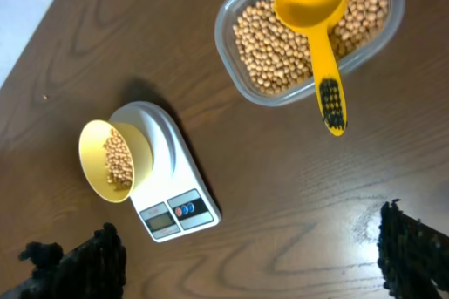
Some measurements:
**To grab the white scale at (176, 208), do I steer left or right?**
Left

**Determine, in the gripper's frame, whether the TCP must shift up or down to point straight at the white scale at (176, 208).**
Down

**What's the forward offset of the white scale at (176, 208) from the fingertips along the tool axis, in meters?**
0.278 meters

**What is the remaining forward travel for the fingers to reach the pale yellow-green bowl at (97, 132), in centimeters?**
30.9 centimeters

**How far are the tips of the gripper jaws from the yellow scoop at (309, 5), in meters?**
0.238 meters

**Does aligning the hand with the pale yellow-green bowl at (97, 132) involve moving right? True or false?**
False

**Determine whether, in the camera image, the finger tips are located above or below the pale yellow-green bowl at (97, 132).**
Below

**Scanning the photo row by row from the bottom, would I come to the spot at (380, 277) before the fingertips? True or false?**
True

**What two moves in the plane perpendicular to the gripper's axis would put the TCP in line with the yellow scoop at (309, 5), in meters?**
Right: 0.062 meters; up: 0.077 meters

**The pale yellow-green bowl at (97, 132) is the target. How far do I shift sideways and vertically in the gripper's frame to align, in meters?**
Left: 0.213 meters; down: 0.090 meters

